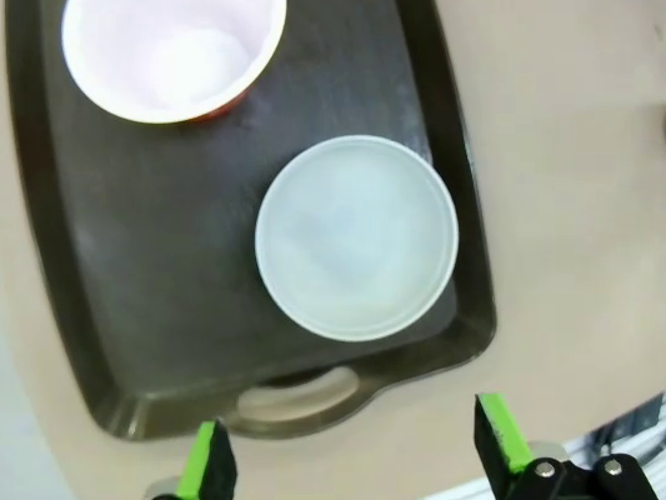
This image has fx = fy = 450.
i need the depth for the surface at (6,163)
A rough figure will do.
25cm
camera to the red cup at (174,28) distance pls
A rough figure will do.
24cm
Okay, how far behind the white bowl at (356,238) does the surface at (427,470) sit? A rough figure will do.
8cm
Depth order question: does the surface at (637,428) come after the surface at (527,428) going away from the camera?
yep
Between the surface at (258,404) and the surface at (435,235), which is at greater depth?
the surface at (258,404)
How far away from the viewer does the surface at (624,238) sit? A rough figure will do.
34cm
